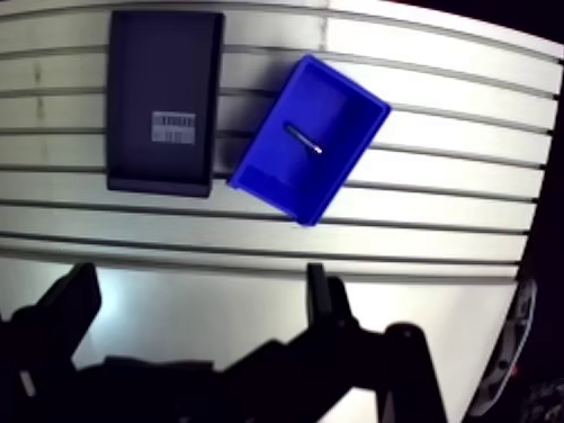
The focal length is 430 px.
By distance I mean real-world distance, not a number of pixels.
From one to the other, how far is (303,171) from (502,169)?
267 millimetres

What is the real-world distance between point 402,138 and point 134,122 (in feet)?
1.04

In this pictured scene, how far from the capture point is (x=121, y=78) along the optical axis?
456 mm

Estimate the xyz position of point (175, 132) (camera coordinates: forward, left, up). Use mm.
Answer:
(483, 123, 92)

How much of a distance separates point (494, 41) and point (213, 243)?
442mm

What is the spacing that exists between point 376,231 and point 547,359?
1923 mm

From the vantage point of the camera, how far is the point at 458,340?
602 mm

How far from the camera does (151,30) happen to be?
0.44m

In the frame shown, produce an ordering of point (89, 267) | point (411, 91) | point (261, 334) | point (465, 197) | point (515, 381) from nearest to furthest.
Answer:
point (89, 267), point (411, 91), point (465, 197), point (261, 334), point (515, 381)

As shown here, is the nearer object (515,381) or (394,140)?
(394,140)

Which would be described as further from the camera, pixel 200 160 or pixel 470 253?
pixel 470 253

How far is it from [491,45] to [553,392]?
2.16m

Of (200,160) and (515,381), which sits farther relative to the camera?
(515,381)

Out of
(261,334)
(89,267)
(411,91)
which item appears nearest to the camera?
(89,267)

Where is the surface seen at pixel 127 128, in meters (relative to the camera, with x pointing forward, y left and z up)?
(0.478, 0.181, 0.098)

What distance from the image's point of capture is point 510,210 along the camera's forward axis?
0.54 meters

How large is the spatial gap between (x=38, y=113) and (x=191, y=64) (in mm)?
210

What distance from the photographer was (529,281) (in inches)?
22.66

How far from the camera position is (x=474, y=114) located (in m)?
0.49

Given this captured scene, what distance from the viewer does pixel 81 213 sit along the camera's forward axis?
0.52m

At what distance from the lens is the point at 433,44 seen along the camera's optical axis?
457 millimetres

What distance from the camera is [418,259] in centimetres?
56.5

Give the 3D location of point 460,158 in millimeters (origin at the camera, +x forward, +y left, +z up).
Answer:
(515, -228, 69)
